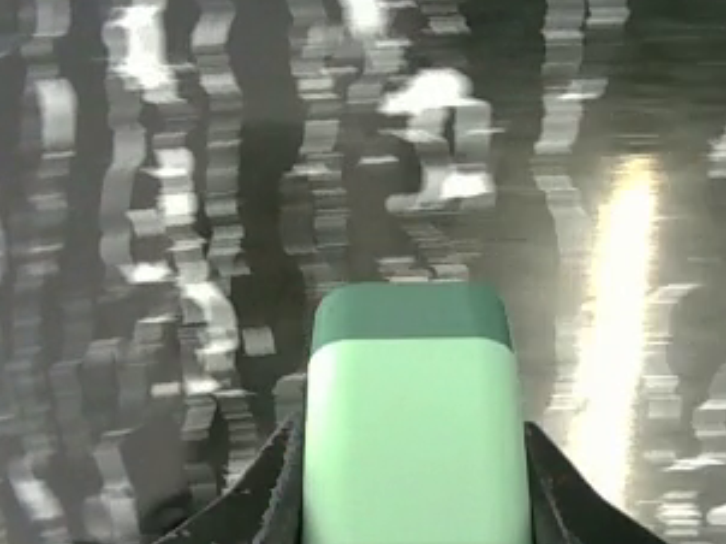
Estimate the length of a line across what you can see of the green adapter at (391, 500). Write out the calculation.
True size ≈ 2.6 cm
Endpoints: (304, 500), (527, 500)
Size in pixels = 527 − 304 = 223 px
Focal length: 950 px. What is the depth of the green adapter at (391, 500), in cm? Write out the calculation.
Depth = focal length × true size ÷ size in pixels = 950 × 2.6 ÷ 223 = 11.1 cm
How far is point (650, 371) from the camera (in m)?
0.27
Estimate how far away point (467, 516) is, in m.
0.11
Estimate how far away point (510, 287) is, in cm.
28.6
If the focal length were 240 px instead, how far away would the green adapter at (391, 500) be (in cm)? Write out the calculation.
Depth = focal length × true size ÷ size in pixels = 240 × 2.6 ÷ 223 = 2.8 cm
